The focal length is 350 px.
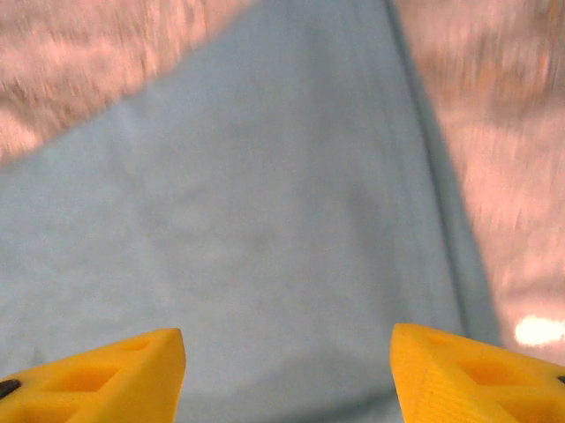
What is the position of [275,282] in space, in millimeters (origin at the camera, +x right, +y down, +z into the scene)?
(-4, 37, 180)

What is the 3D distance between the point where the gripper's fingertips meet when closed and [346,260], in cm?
7.7

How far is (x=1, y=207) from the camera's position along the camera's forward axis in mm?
253

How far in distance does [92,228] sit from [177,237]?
68 mm

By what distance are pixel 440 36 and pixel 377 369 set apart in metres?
0.151

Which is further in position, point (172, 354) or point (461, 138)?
point (461, 138)

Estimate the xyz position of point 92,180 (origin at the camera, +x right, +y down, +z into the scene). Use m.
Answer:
(-0.120, -0.020, 0.215)

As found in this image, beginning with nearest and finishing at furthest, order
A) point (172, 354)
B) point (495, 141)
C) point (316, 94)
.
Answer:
1. point (172, 354)
2. point (495, 141)
3. point (316, 94)

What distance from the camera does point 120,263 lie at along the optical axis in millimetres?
218

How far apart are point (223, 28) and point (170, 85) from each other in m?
0.041

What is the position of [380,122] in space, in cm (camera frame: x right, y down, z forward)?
(4.2, -3.9, 14.9)

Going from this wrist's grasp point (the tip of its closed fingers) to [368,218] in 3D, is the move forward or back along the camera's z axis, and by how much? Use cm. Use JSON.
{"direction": "forward", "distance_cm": 6.4}

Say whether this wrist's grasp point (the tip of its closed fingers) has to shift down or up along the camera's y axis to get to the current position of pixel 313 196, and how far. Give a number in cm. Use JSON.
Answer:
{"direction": "up", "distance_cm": 4.3}

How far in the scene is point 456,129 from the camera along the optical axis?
0.139 meters

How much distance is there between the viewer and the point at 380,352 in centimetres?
16.6

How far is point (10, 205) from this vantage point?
0.249m

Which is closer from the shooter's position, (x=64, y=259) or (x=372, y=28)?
(x=372, y=28)

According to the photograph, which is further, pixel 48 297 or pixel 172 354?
pixel 48 297

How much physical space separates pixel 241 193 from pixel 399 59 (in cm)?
9.6

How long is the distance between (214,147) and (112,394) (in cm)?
13.7

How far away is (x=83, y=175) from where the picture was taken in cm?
21.8

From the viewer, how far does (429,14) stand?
135 mm

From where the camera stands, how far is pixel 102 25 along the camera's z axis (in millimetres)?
193

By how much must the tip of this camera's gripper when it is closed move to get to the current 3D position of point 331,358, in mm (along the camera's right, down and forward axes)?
(23, 39, 82)

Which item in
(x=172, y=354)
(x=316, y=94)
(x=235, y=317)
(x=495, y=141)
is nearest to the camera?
(x=172, y=354)

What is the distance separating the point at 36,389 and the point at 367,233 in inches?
5.09

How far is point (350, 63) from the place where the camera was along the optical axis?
0.149 metres
